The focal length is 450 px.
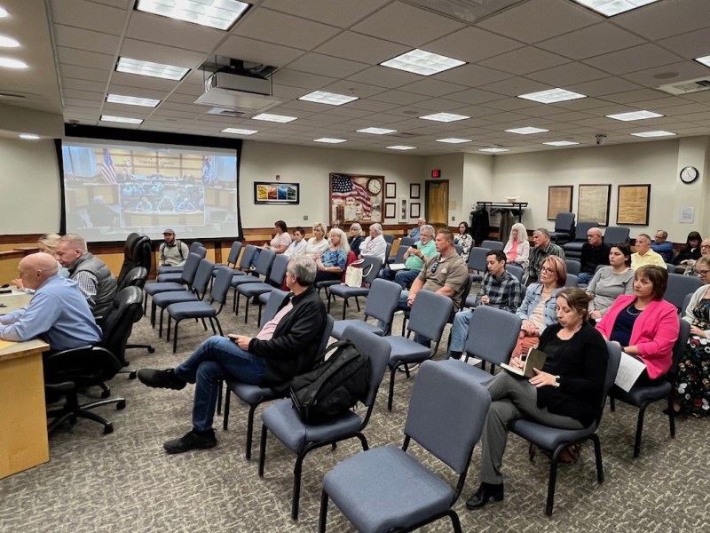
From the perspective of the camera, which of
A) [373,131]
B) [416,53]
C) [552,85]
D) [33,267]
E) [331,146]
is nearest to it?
[33,267]

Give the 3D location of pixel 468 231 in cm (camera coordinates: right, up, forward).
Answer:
(288, 89, 1137)

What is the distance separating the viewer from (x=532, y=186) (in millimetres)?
11047

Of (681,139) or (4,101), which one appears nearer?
(4,101)

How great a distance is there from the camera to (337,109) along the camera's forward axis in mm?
6168

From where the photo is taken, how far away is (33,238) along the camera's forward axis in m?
7.72

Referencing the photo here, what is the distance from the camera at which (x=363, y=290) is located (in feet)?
18.2

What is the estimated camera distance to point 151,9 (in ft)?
9.96

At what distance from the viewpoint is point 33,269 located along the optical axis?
272 centimetres

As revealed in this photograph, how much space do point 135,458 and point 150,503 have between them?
0.48 meters

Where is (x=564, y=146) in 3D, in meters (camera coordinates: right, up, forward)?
(4.58, 2.63, 9.79)

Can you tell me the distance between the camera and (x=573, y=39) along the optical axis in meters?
3.47

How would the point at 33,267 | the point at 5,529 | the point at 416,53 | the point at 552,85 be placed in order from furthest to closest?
the point at 552,85
the point at 416,53
the point at 33,267
the point at 5,529

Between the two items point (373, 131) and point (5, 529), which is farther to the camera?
point (373, 131)

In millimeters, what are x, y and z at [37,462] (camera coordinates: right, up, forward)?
(-1831, -1129, 2580)

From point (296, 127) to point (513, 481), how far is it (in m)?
6.61

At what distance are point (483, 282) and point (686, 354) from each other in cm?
158

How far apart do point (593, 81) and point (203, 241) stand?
7.45 metres

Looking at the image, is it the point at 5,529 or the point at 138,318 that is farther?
the point at 138,318

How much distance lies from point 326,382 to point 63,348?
1794 mm

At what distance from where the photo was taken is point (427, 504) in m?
1.60

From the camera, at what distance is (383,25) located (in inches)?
128

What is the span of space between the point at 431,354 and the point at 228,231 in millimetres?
7150
